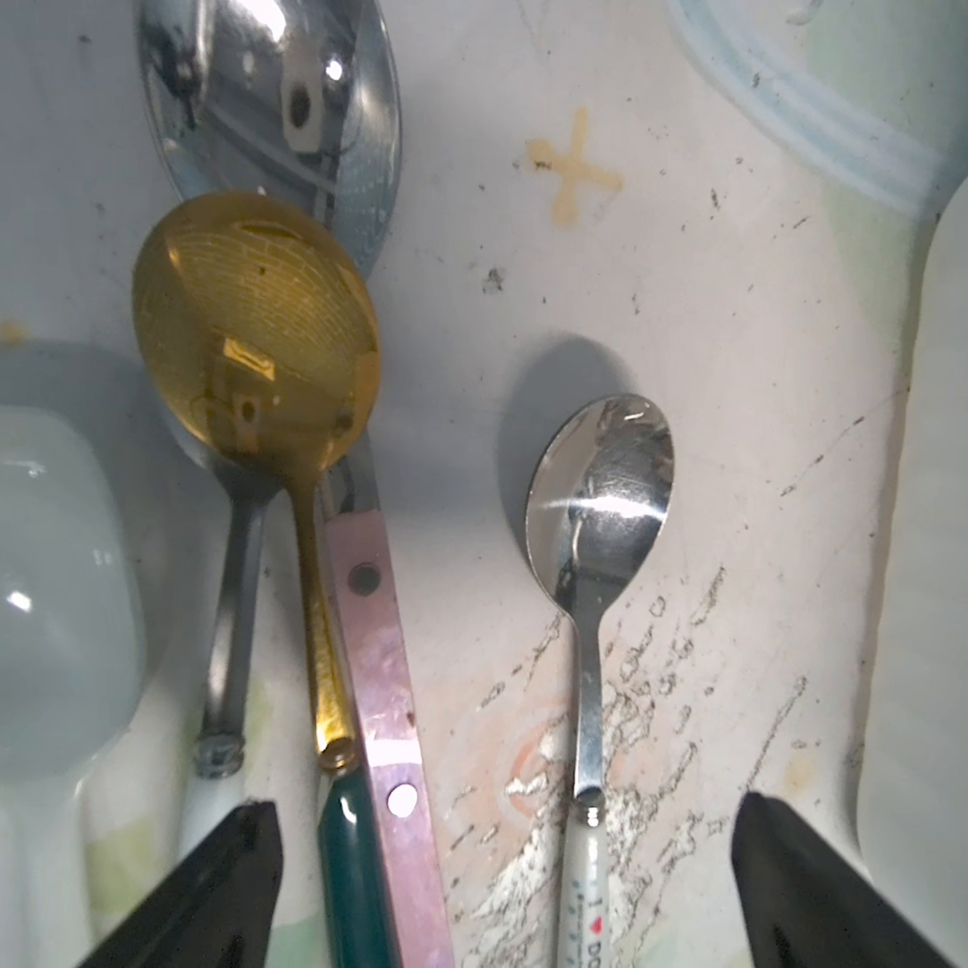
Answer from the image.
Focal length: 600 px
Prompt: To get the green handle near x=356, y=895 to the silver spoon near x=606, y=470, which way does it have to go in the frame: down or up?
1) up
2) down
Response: 1) up

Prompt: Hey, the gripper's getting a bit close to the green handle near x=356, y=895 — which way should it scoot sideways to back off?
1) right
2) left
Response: 1) right

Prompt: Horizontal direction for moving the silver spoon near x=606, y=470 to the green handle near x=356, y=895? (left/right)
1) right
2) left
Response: 2) left

